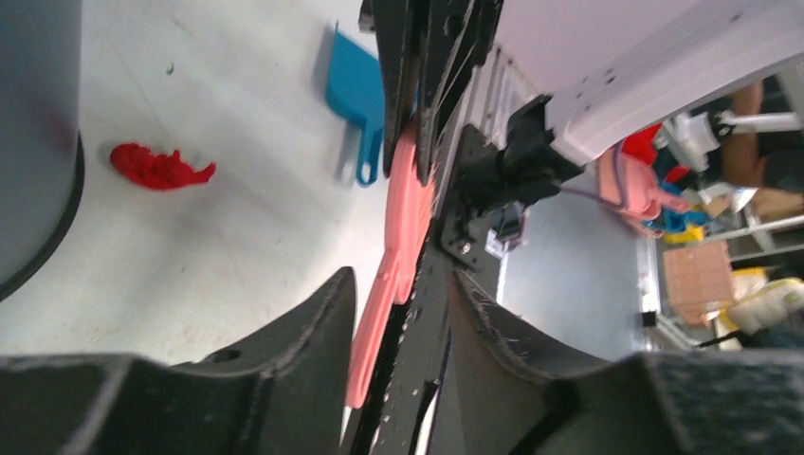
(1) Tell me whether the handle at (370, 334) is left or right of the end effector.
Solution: Left.
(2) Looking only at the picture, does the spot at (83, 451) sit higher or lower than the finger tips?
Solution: Lower.
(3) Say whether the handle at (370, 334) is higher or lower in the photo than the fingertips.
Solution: Lower.
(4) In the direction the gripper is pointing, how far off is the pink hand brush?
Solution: 5.9 cm.
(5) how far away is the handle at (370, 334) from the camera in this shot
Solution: 17.1 cm.
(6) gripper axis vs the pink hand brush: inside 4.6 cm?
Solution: Yes.
